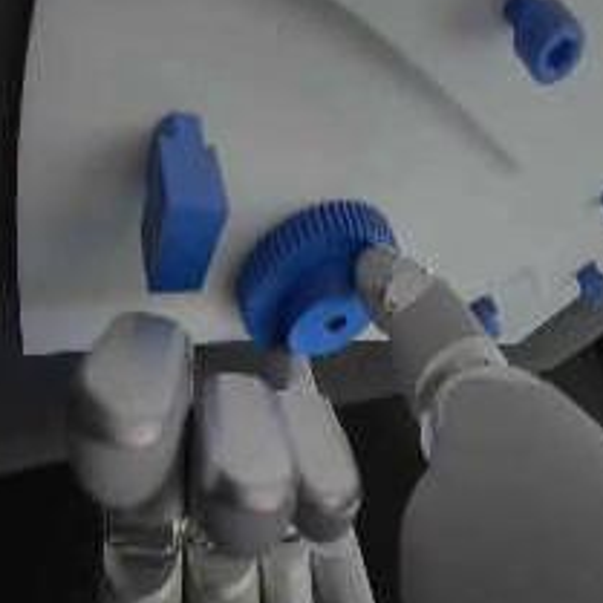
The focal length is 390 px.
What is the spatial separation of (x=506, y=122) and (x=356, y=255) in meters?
0.060

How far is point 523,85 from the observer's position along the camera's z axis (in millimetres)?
94

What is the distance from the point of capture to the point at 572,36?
0.059 metres

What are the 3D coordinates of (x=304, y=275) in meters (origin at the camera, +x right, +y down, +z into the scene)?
(0.001, -0.007, 0.135)

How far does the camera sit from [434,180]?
0.130m

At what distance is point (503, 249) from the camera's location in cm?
18.6

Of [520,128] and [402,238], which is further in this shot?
[402,238]

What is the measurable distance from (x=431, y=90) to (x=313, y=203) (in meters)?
0.044

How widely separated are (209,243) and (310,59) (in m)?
0.040

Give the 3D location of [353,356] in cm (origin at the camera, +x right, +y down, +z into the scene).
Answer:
(3.2, 2.7, 24.0)

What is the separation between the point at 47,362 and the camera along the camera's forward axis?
13.5 centimetres

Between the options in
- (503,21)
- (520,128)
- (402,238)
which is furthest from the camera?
(402,238)

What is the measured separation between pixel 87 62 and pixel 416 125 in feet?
0.275

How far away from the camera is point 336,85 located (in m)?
0.092

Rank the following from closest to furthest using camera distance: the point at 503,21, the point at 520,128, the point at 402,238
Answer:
the point at 503,21 < the point at 520,128 < the point at 402,238

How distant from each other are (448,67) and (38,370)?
155mm

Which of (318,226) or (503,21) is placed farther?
(318,226)

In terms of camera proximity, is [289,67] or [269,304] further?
[269,304]

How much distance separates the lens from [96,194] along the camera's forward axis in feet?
0.303

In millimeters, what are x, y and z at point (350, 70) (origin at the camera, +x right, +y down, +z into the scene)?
(10, -45, 90)

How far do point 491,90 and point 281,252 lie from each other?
71 mm

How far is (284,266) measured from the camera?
12.8 centimetres

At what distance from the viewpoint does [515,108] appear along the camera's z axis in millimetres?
102
